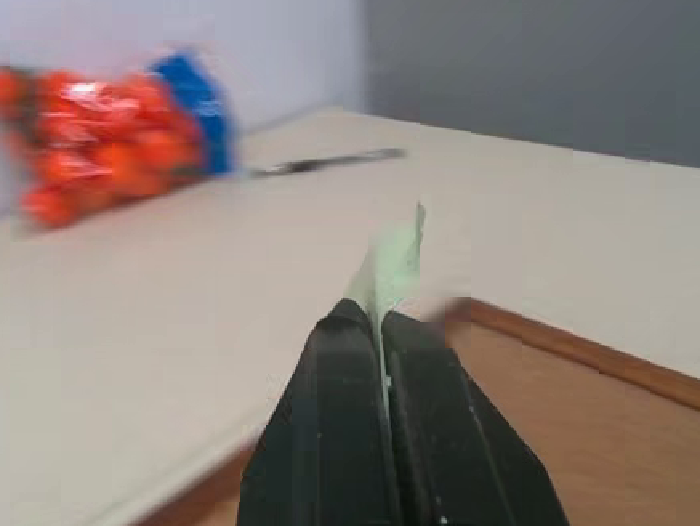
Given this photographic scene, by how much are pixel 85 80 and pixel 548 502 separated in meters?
0.572

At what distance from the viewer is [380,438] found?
0.216 ft

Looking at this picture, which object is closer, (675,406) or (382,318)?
(382,318)

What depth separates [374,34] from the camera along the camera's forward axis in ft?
2.706

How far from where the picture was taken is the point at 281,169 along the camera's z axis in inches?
24.29

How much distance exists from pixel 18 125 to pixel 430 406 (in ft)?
1.812

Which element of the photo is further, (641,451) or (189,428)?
(189,428)

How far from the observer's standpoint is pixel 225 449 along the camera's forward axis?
27.4 centimetres

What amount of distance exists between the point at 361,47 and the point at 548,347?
637 mm

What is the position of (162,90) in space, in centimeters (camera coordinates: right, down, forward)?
(-17.5, -16.1, 57.7)

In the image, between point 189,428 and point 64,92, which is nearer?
point 189,428

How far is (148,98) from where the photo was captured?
56.3cm

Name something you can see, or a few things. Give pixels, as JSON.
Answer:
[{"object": "green note", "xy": [390, 257]}]

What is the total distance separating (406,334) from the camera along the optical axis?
83 mm

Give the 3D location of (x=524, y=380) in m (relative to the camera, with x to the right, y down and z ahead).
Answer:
(0.080, 0.054, 0.290)

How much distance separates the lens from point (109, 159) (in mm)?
536

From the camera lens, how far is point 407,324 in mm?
86

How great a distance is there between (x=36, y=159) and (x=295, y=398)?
530 mm
